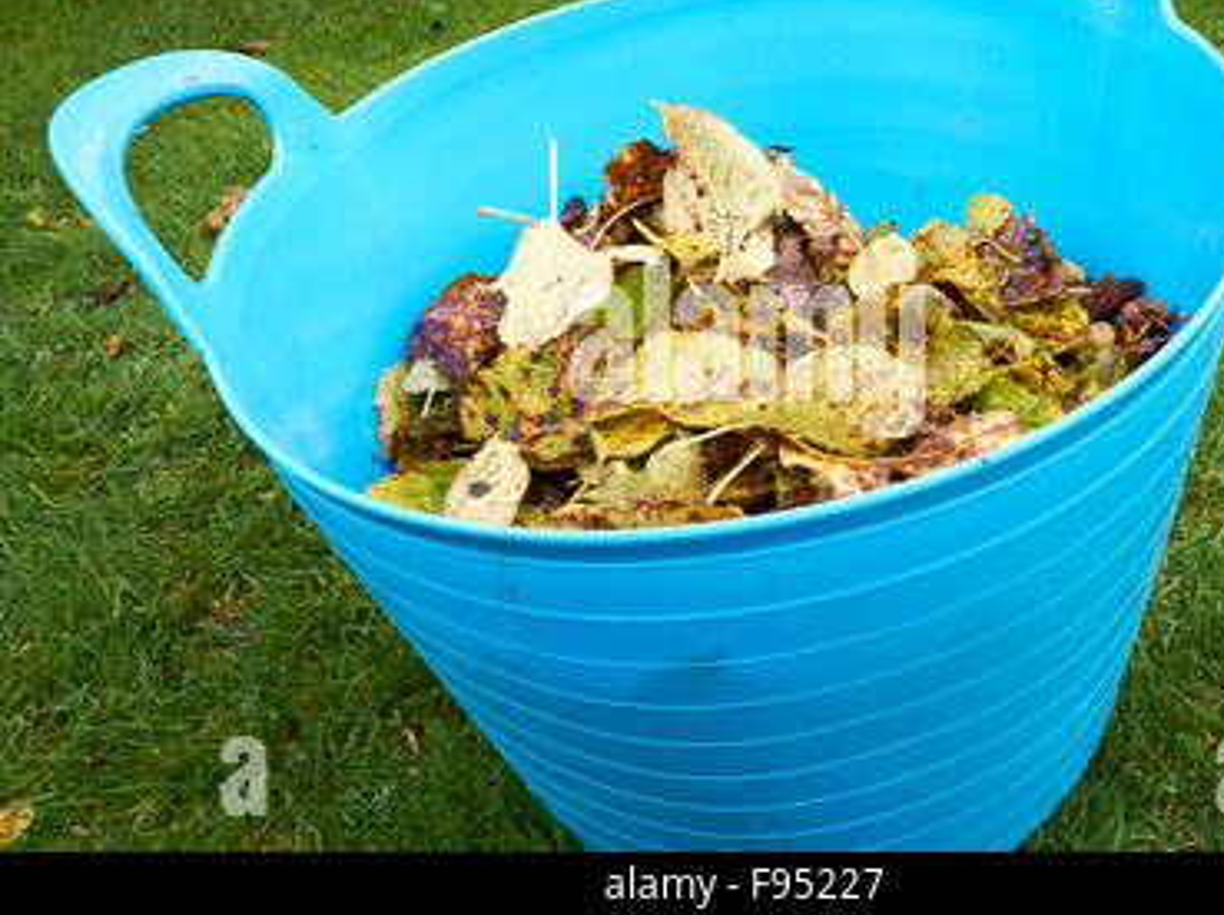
[request] I'd like the real length of the pile of fallen leaves, please. A rough figure will do.
[reply] Roughly 343 mm.
[request] Width across the dry brown leaf at (724, 187), please. A rough figure will do.
[reply] Roughly 50 mm.
[request] Let me know the depth of the pile of fallen leaves. A rough figure will do.
[reply] Roughly 642 mm.
